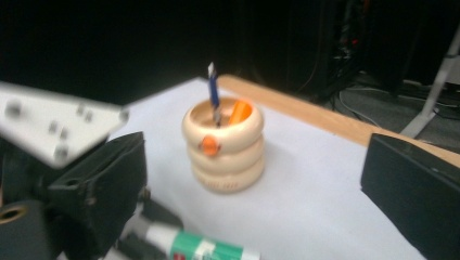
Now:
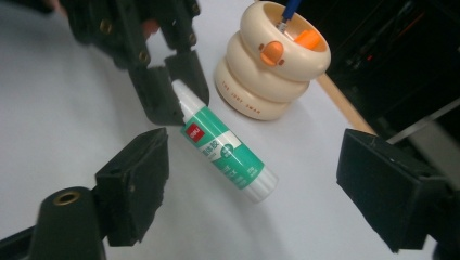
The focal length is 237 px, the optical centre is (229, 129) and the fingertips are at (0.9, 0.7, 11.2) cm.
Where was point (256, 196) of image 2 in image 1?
out of view
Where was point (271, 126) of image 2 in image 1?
[259, 185]
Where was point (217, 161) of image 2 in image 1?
out of view
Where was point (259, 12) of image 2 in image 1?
[188, 121]
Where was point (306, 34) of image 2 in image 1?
[237, 105]
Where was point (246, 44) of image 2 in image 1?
[193, 147]
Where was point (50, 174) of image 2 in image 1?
out of view
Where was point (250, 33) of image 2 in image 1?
[189, 139]
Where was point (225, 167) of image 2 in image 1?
out of view
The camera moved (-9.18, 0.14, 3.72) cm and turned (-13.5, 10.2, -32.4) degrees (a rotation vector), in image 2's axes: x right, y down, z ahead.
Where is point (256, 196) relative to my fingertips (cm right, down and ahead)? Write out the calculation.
Match in image 1: out of view, so can't triangulate
Depth by eye: about 15.3 cm
Right of the camera = (x - centre x) * depth / focal length = (256 - 229) * 15.3 / 237 = 1.7 cm
Down from the camera = (y - centre y) * depth / focal length = (196 - 129) * 15.3 / 237 = 4.3 cm
Offset = (right, down, depth) - fingertips = (1.7, 4.3, 15.3) - (0.9, 0.7, 11.2) = (0.8, 3.6, 4.1) cm
Between the fingers? no
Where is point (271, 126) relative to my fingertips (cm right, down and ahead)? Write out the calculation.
Match in image 1: (259, 185)
Lens distortion: small
Without the rotation = (259, 185) rotated by (13.5, -10.2, 32.4) degrees = (200, 126)
Shift in x = 200 - 271 = -71 px
Pixels from centre = 200 - 229 = -29 px
Depth = (focal length * move right - pixels from centre * move ahead) / shift = (237 * (-9.18) - (-29) * 3.72) / (-71) = (-2175.66 - (-107.88)) / (-71) = -2067.78 / (-71) = 29.1 cm
Right of the camera = (x - centre x) * depth / focal length = (271 - 229) * 29.1 / 237 = 5.2 cm
Down from the camera = (y - centre y) * depth / focal length = (126 - 129) * 29.1 / 237 = -0.4 cm
Offset = (right, down, depth) - fingertips = (5.2, -0.4, 29.1) - (0.9, 0.7, 11.2) = (4.3, -1.1, 17.9) cm
Between the fingers? no
